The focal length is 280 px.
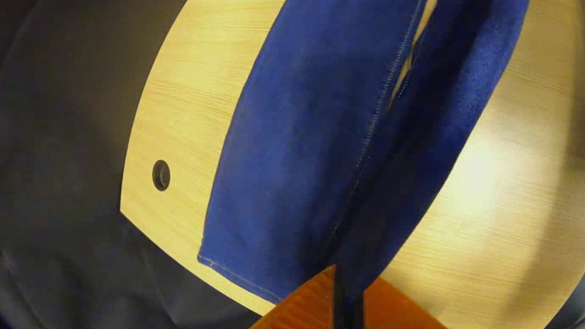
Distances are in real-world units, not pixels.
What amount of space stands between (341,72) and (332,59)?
16 mm

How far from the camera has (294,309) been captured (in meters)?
0.098

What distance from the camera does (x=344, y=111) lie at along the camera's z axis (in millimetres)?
211

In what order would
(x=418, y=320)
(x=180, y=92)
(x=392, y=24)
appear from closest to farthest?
(x=418, y=320) < (x=392, y=24) < (x=180, y=92)

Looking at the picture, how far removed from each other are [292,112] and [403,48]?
0.112 m

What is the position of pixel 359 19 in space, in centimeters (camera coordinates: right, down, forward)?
(5.2, -14.5, 20.1)

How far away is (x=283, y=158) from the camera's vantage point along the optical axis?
0.237m

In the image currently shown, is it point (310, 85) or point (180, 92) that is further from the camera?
point (180, 92)

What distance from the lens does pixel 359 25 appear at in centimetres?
20.1

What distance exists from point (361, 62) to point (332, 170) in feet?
0.343

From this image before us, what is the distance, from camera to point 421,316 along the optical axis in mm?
81

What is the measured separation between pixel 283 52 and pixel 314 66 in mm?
39

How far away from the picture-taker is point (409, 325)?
7.7 centimetres

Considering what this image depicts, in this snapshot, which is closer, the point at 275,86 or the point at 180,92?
the point at 275,86

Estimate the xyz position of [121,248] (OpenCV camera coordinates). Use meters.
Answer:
(-0.333, 0.176, 0.419)

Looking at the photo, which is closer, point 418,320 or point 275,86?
point 418,320

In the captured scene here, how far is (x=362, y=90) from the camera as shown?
0.203 metres

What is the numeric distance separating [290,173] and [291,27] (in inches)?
6.20

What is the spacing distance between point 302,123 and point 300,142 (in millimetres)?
19

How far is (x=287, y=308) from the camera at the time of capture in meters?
0.099

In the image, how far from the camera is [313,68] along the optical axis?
0.728ft

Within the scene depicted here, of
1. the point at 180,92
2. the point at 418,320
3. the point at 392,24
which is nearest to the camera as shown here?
the point at 418,320

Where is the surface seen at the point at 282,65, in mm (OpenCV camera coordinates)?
(-12, -103, 236)
